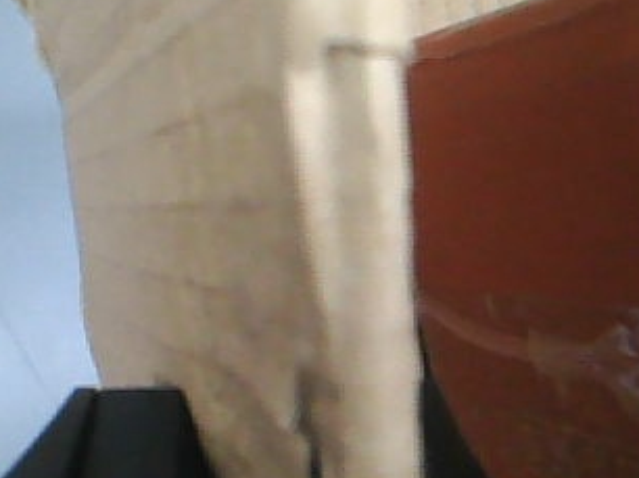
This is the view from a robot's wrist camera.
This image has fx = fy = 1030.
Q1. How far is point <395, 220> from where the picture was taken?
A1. 7.8 cm.

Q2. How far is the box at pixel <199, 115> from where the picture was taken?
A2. 10.2 cm.

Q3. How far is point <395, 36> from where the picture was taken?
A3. 7.5 cm.

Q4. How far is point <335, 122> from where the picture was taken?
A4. 7.7 cm.

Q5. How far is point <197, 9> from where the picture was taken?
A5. 9.6 cm.

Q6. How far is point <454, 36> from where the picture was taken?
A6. 27.7 cm.

